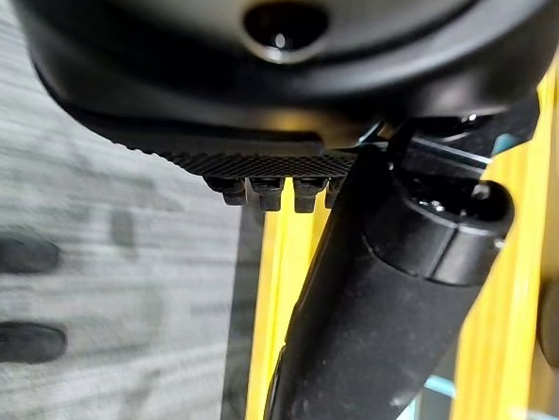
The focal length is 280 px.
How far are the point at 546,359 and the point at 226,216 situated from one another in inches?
25.37

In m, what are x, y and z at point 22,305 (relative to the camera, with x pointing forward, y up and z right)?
(0.496, -0.164, -0.440)

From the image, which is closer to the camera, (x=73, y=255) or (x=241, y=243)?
(x=73, y=255)

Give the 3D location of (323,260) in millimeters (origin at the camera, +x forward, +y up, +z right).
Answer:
(72, -13, 11)

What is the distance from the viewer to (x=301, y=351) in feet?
0.253

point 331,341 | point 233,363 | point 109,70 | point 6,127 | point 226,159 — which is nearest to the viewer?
point 109,70

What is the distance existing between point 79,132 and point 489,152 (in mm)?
651

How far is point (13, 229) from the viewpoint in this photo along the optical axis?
0.493 metres

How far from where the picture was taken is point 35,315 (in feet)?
1.659

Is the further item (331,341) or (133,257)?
(133,257)

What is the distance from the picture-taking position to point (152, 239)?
620mm

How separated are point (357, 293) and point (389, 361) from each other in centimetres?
2.2

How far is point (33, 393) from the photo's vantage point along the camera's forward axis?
499mm

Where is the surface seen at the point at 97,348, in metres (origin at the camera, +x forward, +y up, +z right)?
(0.557, -0.271, -0.355)

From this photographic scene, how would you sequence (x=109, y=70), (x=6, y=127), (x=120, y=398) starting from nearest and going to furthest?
(x=109, y=70) < (x=6, y=127) < (x=120, y=398)

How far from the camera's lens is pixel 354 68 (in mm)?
48

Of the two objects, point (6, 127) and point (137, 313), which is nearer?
point (6, 127)

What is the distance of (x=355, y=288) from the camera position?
0.064m

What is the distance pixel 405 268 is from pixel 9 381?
70.2cm

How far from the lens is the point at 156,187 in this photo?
24.69 inches

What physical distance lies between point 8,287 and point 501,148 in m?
0.673

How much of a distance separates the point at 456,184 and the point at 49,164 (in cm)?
64.1

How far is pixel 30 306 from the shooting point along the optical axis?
0.503 metres
